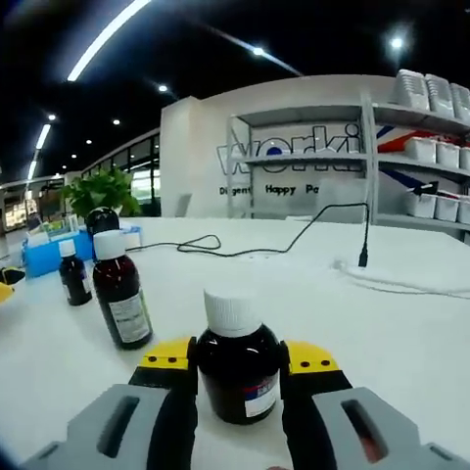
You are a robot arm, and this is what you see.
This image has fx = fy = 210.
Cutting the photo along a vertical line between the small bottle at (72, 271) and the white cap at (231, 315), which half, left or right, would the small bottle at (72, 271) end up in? left
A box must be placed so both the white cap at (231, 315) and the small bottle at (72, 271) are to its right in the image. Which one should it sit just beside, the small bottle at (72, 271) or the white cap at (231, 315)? the small bottle
